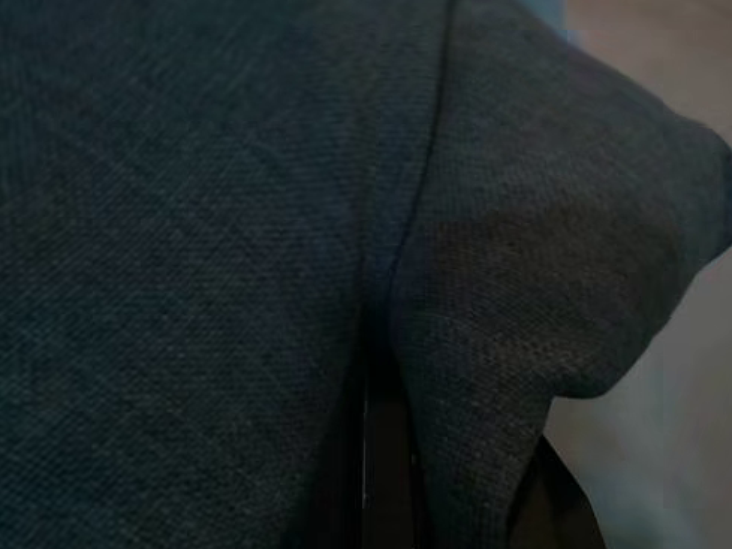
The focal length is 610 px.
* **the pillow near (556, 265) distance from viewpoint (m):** 0.080
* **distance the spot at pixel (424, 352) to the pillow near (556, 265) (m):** 0.021
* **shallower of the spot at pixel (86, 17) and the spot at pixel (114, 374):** spot at pixel (114, 374)
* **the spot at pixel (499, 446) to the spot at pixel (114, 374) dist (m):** 0.046
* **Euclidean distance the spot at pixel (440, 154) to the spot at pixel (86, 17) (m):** 0.061
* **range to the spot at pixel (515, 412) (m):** 0.068
